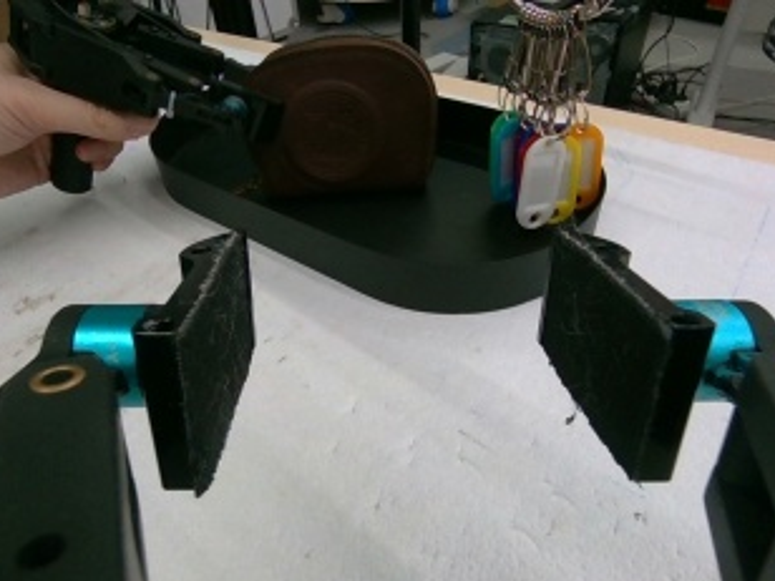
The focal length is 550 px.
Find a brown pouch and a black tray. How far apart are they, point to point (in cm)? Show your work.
Brown pouch: at (353, 144), depth ≈ 30.5 cm
Black tray: at (474, 265), depth ≈ 23.2 cm
Gap in the image plane ≈ 8.9 cm
Depth gap = 30.5 - 23.2 = 7.3 cm
Distance = sqrt(gap in the image plane^2 + depth gap^2) = sqrt(8.9^2 + 7.3^2) = 11.5 cm
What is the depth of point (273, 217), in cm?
28.2
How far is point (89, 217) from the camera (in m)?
0.346
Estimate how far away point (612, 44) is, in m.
1.437
